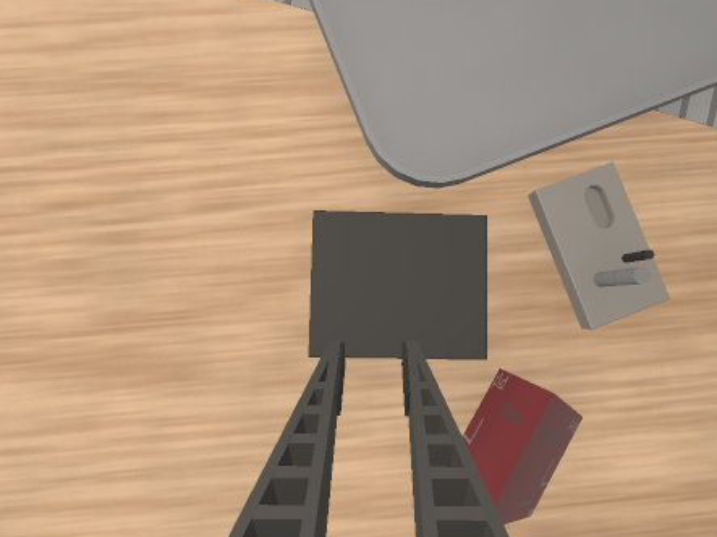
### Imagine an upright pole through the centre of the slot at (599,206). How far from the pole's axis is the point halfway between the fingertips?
13 centimeters

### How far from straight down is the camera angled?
5°

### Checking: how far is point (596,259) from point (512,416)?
9 centimeters

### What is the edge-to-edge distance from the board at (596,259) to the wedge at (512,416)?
4 centimeters

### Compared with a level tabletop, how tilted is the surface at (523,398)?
90°

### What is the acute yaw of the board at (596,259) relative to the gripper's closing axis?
69°

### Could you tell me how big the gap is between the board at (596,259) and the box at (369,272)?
3 centimeters

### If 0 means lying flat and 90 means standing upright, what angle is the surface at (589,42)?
0°

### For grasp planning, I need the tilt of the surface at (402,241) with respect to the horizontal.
0°

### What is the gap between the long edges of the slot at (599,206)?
1 centimeter

